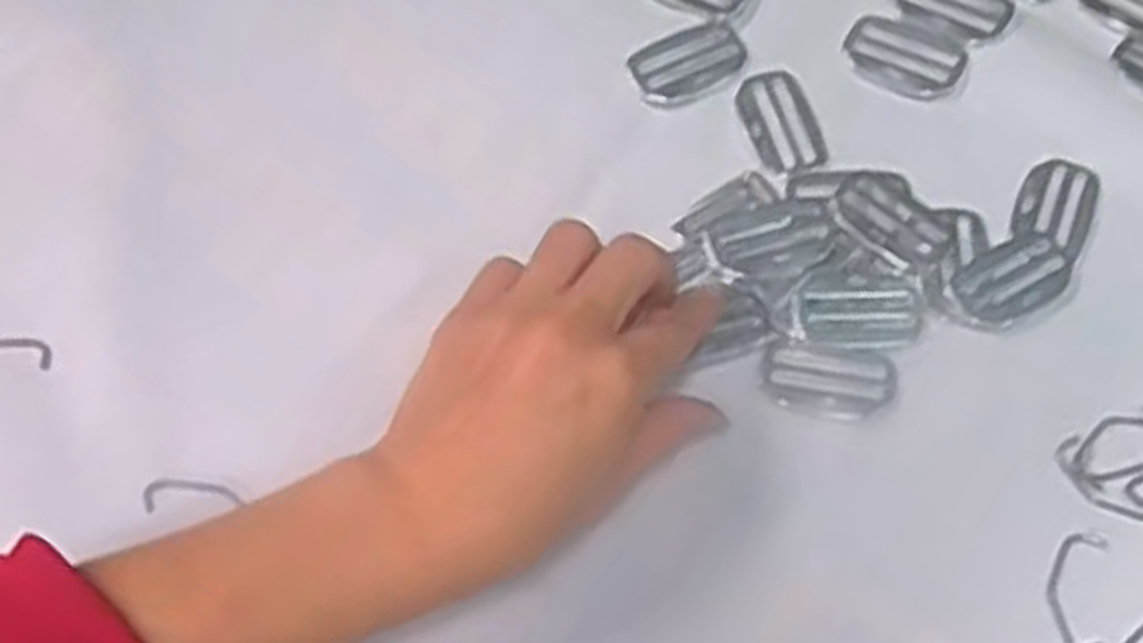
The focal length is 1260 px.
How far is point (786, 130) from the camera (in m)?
0.473
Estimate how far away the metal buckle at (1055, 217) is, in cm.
46.2
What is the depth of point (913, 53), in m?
0.481
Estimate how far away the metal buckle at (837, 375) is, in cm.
43.5
